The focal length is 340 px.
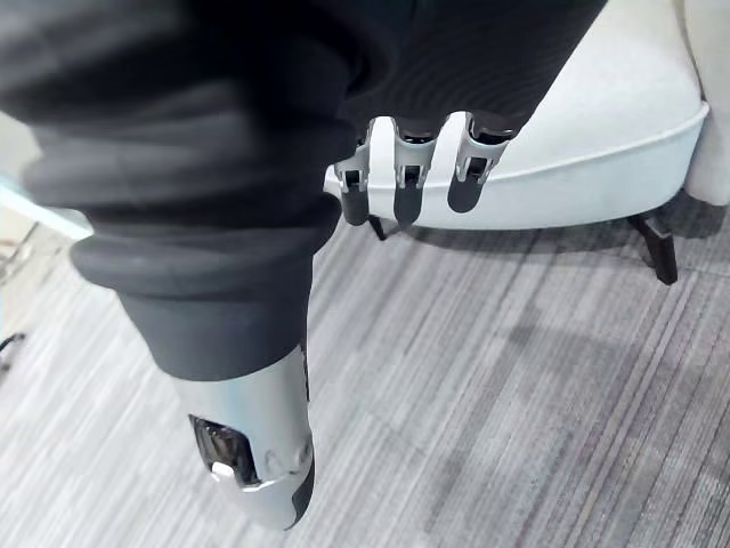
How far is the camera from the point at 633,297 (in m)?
0.550

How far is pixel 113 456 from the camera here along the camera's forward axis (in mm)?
1238

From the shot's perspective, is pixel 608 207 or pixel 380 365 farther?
pixel 380 365

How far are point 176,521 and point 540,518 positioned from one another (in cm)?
88.1

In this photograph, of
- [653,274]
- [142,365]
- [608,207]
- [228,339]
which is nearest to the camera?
[228,339]

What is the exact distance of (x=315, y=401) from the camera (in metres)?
0.846

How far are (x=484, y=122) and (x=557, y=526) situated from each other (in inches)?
22.88

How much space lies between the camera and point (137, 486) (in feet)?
3.463

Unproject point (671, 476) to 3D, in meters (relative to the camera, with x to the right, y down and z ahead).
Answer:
(0.402, 0.243, 0.431)

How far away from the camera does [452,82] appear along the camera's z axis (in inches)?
3.28

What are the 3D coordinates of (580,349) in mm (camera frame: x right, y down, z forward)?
(363, 102, 560)

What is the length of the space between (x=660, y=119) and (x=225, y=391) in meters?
0.419

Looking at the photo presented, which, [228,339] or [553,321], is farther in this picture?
[553,321]

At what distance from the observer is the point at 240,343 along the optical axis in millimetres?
62

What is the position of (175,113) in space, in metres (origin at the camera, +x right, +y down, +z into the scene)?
(-0.022, -0.021, 0.042)

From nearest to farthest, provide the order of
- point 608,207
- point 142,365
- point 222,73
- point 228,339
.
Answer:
point 222,73 → point 228,339 → point 608,207 → point 142,365

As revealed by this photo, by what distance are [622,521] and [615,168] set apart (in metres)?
0.443

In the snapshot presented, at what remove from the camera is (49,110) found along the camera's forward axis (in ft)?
0.135

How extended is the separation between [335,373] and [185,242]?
828 millimetres

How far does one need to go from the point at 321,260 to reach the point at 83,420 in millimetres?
1307

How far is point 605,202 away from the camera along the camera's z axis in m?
0.370

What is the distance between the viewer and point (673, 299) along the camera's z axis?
51.7 cm
